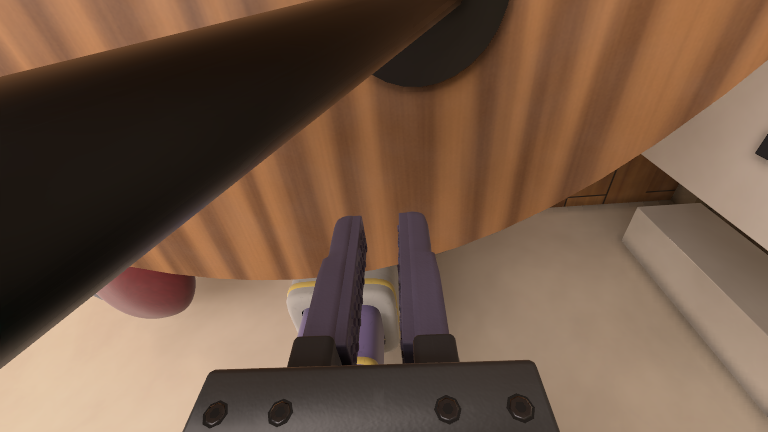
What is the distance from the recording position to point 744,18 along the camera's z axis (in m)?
0.206

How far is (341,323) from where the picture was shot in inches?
3.45

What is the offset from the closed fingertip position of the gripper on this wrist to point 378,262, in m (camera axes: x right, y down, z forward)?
(-0.005, 0.045, 0.220)

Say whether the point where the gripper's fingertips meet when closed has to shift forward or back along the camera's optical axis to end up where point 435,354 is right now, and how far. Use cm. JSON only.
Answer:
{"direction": "back", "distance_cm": 5.4}

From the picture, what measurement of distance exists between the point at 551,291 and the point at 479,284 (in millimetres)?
202

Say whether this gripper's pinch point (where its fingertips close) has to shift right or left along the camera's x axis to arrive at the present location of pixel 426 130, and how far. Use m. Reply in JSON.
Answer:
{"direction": "right", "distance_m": 0.035}

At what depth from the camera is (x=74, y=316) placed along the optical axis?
104.3cm

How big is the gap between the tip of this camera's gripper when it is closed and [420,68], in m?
0.138

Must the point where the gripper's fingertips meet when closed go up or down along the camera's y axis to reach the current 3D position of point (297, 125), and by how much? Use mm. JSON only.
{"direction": "up", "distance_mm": 21}

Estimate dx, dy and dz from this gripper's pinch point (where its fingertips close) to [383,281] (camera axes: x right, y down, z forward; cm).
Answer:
(0.0, 11.2, 44.4)

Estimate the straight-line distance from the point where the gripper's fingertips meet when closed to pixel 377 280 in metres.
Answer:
0.457

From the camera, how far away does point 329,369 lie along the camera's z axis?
0.067 metres

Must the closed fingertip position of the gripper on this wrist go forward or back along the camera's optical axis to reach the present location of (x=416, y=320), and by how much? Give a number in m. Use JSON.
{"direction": "back", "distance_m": 0.045}

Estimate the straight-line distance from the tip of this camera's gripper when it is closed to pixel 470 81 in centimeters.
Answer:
15.8

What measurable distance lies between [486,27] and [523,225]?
42.36 inches

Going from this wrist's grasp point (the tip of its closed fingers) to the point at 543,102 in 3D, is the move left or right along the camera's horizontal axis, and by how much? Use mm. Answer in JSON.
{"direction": "right", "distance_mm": 120}

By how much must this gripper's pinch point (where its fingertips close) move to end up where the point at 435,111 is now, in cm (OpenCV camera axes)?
(4.0, -8.6, 11.6)

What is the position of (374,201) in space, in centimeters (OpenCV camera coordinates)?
(-0.9, -1.4, 30.0)

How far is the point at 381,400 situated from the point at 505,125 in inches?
9.41

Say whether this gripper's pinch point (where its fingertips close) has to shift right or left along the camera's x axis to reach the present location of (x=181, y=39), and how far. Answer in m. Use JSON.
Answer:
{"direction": "left", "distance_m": 0.025}
